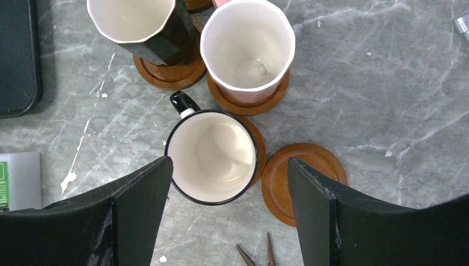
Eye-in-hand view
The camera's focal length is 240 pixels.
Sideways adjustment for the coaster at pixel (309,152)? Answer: Right by 97 mm
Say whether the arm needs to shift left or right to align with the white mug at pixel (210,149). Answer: Left
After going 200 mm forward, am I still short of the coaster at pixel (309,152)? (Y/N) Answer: N
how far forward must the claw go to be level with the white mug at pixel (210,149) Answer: 104 mm
